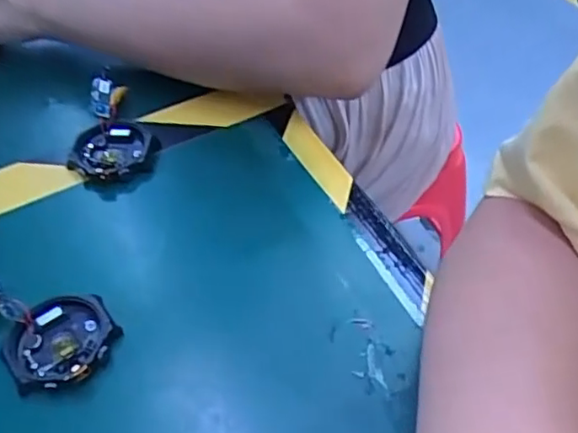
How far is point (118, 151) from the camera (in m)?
0.40
